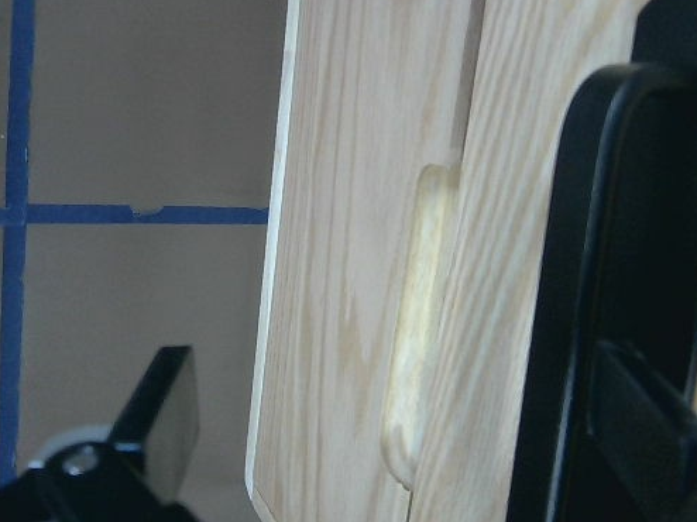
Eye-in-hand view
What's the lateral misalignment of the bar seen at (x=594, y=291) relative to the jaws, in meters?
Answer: 0.043 meters right to line up with the bar seen at (x=594, y=291).
